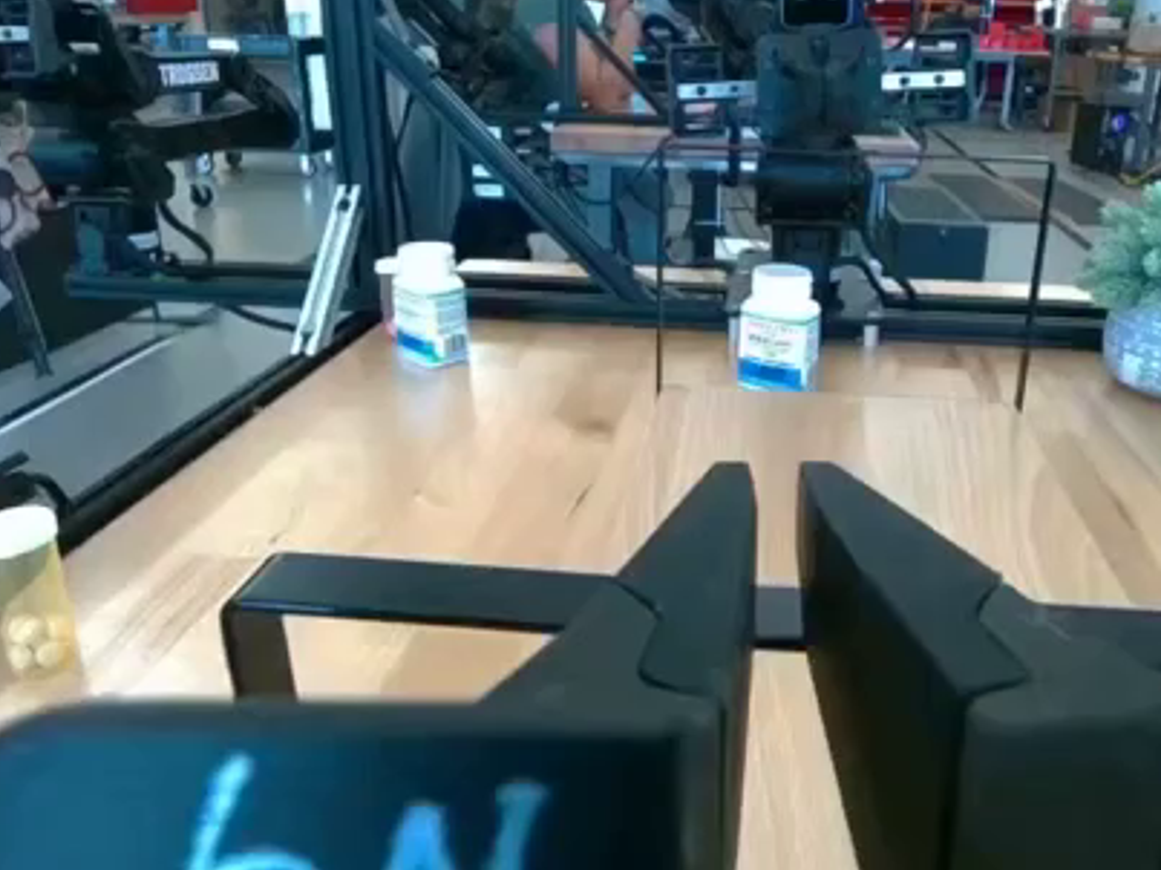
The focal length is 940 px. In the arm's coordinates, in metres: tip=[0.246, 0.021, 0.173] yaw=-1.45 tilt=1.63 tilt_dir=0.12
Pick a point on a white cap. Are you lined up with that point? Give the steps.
White cap: pixel (15, 531)
Spot straight below the gripper: below the image
Gap right in the image ≈ -0.264 m
Gap up in the image ≈ 0.210 m
Image right, in the arm's axes = (cos(yaw), sin(yaw)) = (cos(-1.45), sin(-1.45)) = (0.121, -0.993)
Image up, in the arm's axes = (-sin(yaw), cos(yaw)) = (0.993, 0.121)
Move = gap right * image right + gap up * image up = -0.264 * (0.121, -0.993) + 0.210 * (0.993, 0.121) = (0.177, 0.288) m
New position = tip + move = (0.246, 0.021) + (0.177, 0.288) = (0.423, 0.309) m
Length of the move = sqrt(0.177^2 + 0.288^2) = 0.338 m
Lined up (within 0.02 m)? 0.338 >= 0.02, so no
